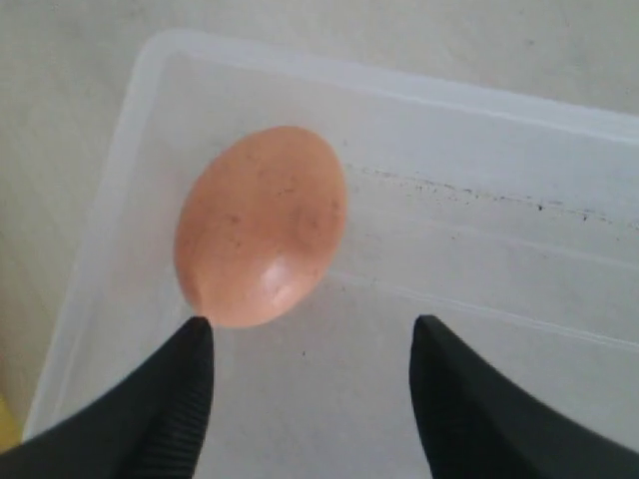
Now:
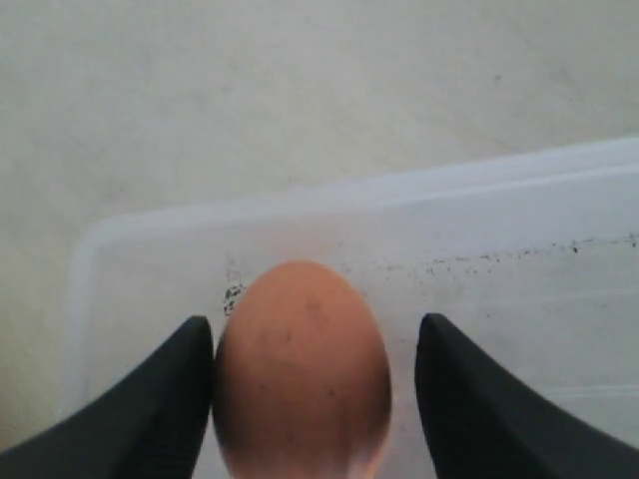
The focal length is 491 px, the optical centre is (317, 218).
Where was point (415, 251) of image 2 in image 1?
[412, 168]
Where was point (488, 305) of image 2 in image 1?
[457, 230]
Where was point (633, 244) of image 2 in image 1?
[584, 218]
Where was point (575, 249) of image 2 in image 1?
[540, 208]
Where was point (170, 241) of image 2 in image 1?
[182, 81]
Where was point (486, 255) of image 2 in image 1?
[469, 190]
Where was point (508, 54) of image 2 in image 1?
[547, 25]
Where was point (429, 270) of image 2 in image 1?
[418, 187]
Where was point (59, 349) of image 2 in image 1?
[39, 146]
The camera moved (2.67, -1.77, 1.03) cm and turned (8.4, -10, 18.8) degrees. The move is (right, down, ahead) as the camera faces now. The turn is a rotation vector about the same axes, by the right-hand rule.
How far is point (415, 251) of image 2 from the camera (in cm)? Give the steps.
Match in image 1: (412, 168)
Lens distortion: small
With the camera's turn undone = (412, 168) rotated by (-8.4, 10, -18.8) degrees = (492, 195)
Disparity in x = 492 - 415 = 77 px
Pixels from centre = 492 - 317 = 175 px
Depth = (focal length * move right - pixels from centre * move ahead) / disparity = (491 * 2.67 - 175 * 1.03) / 77 = (1310.97 - 180.25) / 77 = 1130.72 / 77 = 14.7 cm
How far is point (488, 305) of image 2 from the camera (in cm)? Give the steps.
Match in image 1: (457, 230)
Lens distortion: small
With the camera's turn undone = (457, 230) rotated by (-8.4, 10, -18.8) degrees = (564, 241)
Disparity in x = 564 - 488 = 76 px
Pixels from centre = 564 - 317 = 247 px
Depth = (focal length * move right - pixels from centre * move ahead) / disparity = (491 * 2.67 - 247 * 1.03) / 76 = (1310.97 - 254.41) / 76 = 1056.56 / 76 = 13.9 cm
